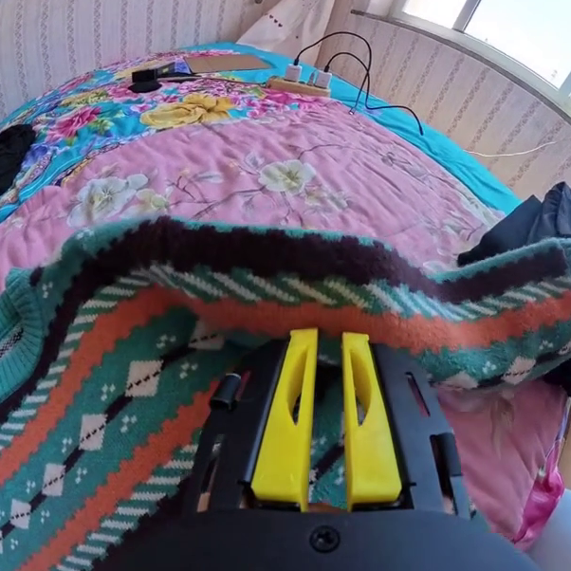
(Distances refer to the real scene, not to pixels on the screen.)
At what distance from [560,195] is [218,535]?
0.57 meters

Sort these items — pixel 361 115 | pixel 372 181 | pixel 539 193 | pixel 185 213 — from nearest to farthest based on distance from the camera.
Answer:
pixel 185 213
pixel 372 181
pixel 361 115
pixel 539 193

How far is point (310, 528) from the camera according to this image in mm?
40

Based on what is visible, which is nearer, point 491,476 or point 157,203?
point 491,476

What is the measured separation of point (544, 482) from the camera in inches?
6.89

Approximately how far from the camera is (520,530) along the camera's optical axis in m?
0.14

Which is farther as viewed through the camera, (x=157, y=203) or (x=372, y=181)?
(x=372, y=181)

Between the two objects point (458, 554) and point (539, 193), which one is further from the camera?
point (539, 193)

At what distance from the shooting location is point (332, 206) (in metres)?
0.37

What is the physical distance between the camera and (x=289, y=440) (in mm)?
68

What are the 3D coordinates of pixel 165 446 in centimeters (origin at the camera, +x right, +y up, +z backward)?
(-9.8, -11.7, -17.3)

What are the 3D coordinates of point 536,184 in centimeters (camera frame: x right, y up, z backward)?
(109.2, 52.7, -83.1)

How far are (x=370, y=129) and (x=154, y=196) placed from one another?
50.7 cm

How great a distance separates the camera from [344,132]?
53.8 cm

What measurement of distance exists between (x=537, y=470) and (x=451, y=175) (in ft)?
1.97

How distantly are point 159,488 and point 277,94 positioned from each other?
0.86m

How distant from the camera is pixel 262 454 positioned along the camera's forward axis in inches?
2.55

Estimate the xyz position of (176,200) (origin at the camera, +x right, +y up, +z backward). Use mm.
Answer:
(-145, 114, -341)

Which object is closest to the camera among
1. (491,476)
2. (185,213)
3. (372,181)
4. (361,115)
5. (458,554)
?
(458,554)

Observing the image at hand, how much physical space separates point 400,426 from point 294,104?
0.76m

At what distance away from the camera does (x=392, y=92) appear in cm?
118.6

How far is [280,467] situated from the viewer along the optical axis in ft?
0.20
